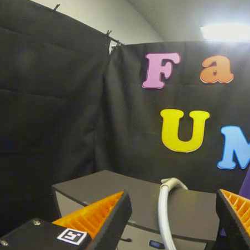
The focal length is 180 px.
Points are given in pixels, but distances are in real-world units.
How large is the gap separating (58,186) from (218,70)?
1.137 metres

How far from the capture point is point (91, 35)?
122.0 centimetres

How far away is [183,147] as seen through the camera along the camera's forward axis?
1.056 meters

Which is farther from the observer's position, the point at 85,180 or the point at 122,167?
the point at 122,167

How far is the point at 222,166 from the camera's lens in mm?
937

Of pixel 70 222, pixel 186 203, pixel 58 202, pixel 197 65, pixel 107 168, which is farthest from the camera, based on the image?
pixel 107 168

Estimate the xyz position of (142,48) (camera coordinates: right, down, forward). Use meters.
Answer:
(0.109, -0.667, 1.269)

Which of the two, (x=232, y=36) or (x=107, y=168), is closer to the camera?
(x=107, y=168)

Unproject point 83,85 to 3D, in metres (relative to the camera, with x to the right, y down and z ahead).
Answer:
(-0.297, -0.301, 1.202)

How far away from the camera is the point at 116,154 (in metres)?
1.215

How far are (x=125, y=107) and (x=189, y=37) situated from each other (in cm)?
249.2

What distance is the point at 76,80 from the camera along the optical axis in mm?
1155

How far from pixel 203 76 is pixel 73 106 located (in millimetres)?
875

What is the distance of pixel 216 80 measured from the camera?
100.3 centimetres

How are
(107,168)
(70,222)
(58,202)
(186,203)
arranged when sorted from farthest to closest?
(107,168) > (58,202) > (186,203) > (70,222)

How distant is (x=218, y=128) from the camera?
3.177ft

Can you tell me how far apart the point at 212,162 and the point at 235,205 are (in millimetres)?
986

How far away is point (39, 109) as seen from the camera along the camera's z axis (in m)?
0.956

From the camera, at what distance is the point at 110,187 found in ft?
2.047

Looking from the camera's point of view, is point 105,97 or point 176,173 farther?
point 105,97

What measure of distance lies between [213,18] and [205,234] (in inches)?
113.62

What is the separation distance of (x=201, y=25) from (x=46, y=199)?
10.255 feet

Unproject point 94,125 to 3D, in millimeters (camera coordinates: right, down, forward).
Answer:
(-218, 8, 1290)
